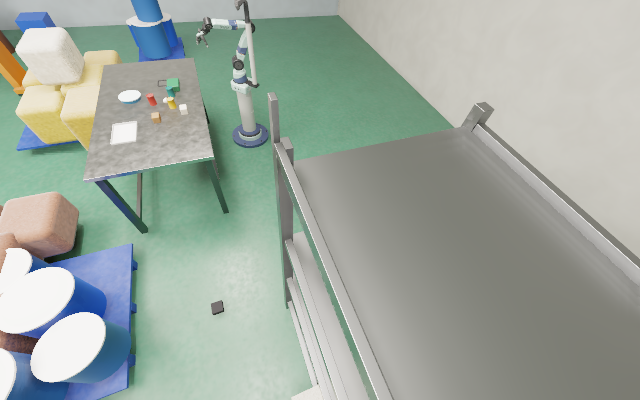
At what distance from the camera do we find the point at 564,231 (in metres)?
0.82

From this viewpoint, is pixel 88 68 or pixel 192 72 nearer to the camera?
pixel 192 72

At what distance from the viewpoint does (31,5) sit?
460.5cm

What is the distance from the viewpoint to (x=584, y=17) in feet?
7.98

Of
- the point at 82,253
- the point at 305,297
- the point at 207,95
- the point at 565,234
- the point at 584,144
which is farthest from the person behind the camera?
the point at 207,95

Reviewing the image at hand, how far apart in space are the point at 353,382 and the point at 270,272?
1.60 m

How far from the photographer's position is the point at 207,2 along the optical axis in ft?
17.86

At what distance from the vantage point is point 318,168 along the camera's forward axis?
89.5cm

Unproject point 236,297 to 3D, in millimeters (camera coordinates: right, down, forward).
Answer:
(-732, 855, 2291)

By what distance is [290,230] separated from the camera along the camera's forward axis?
1190mm

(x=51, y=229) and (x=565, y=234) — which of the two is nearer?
(x=565, y=234)

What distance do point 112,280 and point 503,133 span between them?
14.955ft

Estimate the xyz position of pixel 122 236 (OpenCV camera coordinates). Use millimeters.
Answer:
(-1921, 355, 2541)

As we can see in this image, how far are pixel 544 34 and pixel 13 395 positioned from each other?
5038 mm

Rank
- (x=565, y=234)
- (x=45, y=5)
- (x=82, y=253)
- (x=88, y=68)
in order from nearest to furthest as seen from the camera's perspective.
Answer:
(x=565, y=234) < (x=82, y=253) < (x=88, y=68) < (x=45, y=5)

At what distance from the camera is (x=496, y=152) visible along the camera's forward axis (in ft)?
3.35

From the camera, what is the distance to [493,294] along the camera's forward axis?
2.223 ft

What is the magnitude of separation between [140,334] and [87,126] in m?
2.15

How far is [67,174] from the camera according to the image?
292.7 cm

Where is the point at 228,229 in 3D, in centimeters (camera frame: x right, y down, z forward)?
(-94.0, 30.3, 268.4)

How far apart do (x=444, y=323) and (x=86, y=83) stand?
397.3 centimetres

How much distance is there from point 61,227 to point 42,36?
202.5cm

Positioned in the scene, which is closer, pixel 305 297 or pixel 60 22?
pixel 305 297
